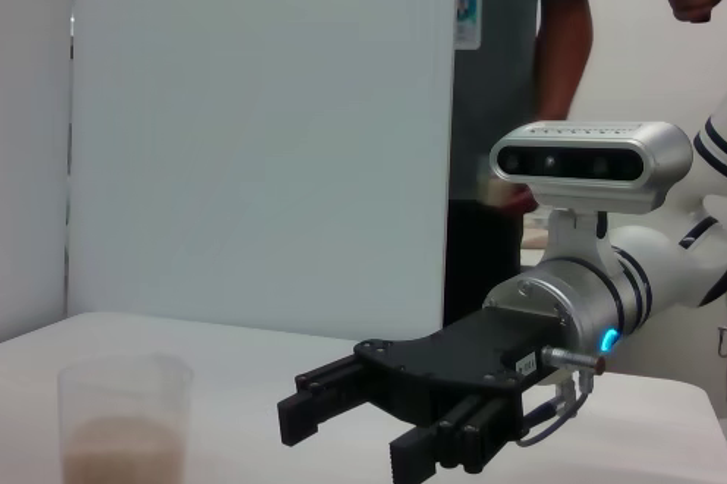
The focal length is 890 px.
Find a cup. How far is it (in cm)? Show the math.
Position in the image: (126, 430)
Endpoints: (60, 431), (186, 431)
Size in pixels = 186 - 60 = 126 px
Real size ≈ 6.1 cm
Distance = focal length × real size / size in pixels = 890 × 6.1 / 126 = 43.1 cm
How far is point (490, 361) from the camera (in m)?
0.380
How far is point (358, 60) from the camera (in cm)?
83.2
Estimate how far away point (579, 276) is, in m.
0.442
